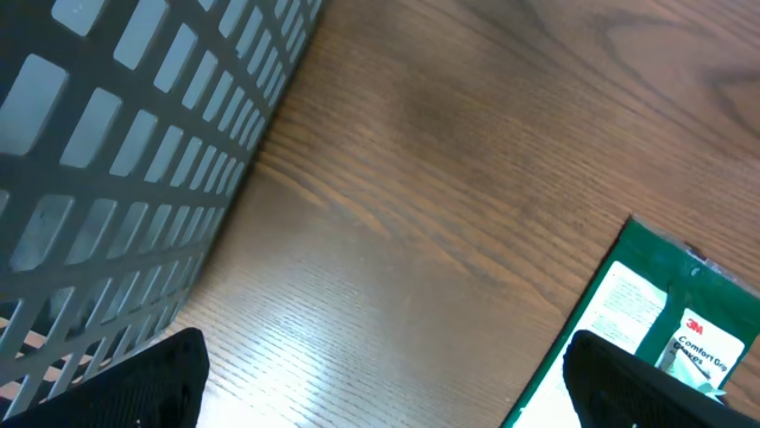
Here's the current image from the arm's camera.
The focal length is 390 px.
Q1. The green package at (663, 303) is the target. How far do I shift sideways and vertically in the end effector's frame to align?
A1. Shift 23.5 cm to the right and 13.5 cm down.

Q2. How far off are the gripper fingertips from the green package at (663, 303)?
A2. The green package at (663, 303) is 32.8 cm away.

